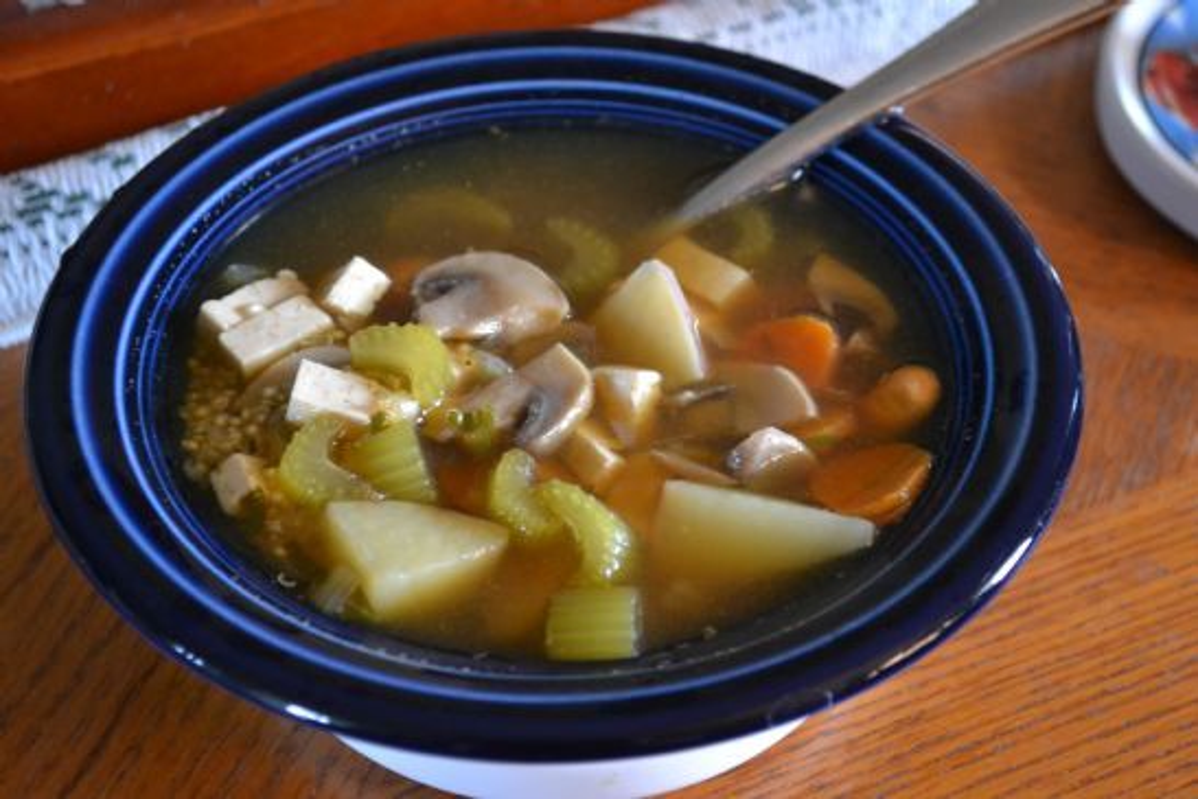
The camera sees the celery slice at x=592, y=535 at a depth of 379 mm.
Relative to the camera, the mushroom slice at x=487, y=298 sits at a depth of 427 mm.
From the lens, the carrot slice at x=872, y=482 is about 391 mm away.
